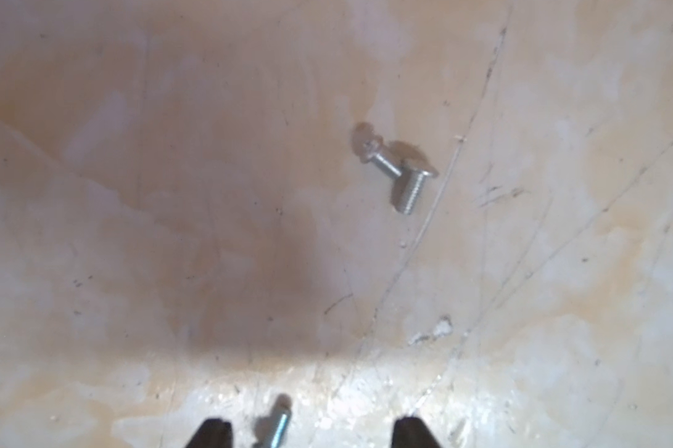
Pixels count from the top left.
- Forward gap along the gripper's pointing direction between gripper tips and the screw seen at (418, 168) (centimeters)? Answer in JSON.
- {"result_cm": 5.6}
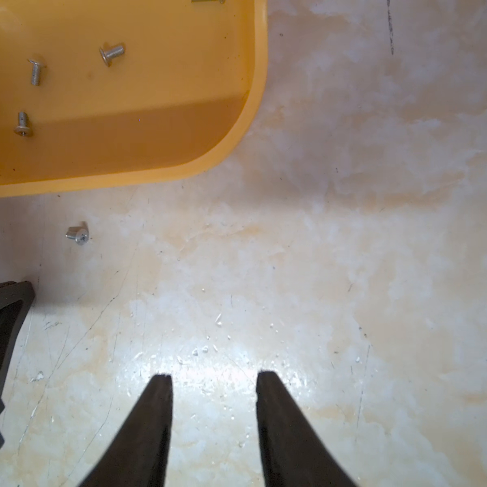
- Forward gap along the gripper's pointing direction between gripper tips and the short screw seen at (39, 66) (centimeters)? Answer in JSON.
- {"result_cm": 17.0}
